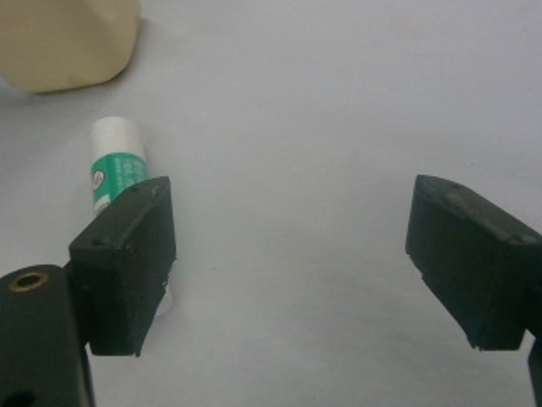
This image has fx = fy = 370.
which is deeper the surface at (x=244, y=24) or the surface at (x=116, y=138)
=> The surface at (x=244, y=24) sits farther back.
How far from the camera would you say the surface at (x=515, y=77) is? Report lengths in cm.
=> Maybe 18.0 cm.
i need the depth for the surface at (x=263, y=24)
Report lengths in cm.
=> 23.3 cm from the camera.
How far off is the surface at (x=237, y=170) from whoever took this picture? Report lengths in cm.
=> Close to 17.8 cm.
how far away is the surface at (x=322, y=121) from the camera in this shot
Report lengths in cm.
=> Close to 18.5 cm.
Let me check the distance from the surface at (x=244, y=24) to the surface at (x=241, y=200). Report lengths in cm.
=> 13.2 cm or so.
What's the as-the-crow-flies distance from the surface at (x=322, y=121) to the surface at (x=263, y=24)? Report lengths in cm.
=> Approximately 9.2 cm.
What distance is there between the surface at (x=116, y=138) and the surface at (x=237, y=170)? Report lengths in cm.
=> 5.8 cm
